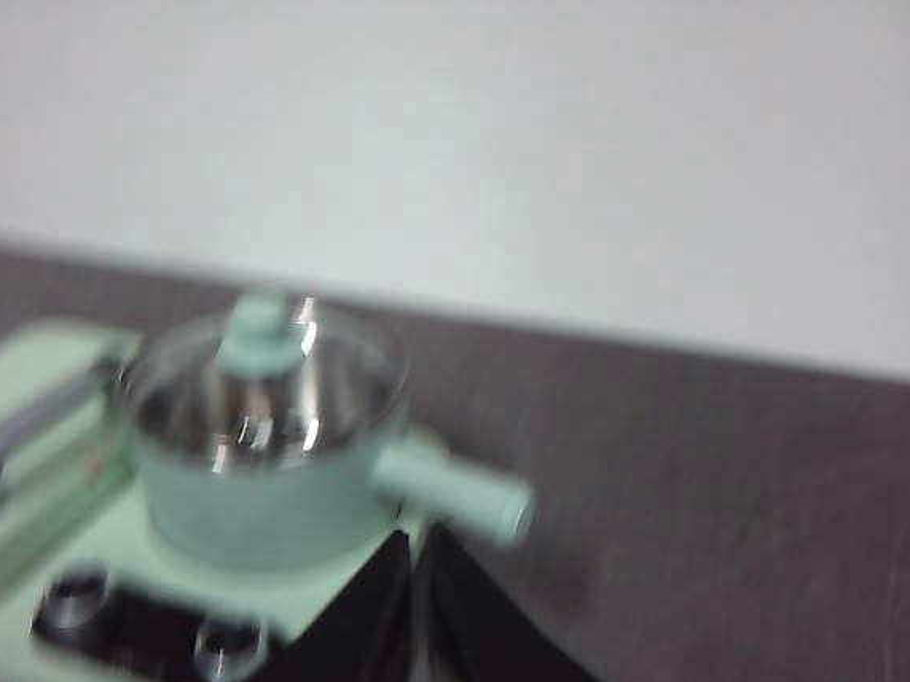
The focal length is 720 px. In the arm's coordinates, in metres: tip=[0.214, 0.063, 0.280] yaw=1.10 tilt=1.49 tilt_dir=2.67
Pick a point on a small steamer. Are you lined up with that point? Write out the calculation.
Small steamer: pixel (268, 462)
Spot straight below the gripper: below the image
Gap right in the image ≈ -0.072 m
Gap up in the image ≈ 0.193 m
Image right, in the arm's axes = (cos(yaw), sin(yaw)) = (cos(1.10), sin(1.10)) = (0.454, 0.891)
Image up, in the arm's axes = (-sin(yaw), cos(yaw)) = (-0.891, 0.454)
Move = gap right × image right + gap up × image up = -0.072 × (0.454, 0.891) + 0.193 × (-0.891, 0.454) = (-0.205, 0.023) m
Goal = tip + move = (0.214, 0.063) + (-0.205, 0.023) = (0.009, 0.086) m
Length of the move = √((-0.205)² + 0.023²) = 0.206 m
Lined up (within 0.02 m)? 0.206 ≥ 0.02, so no
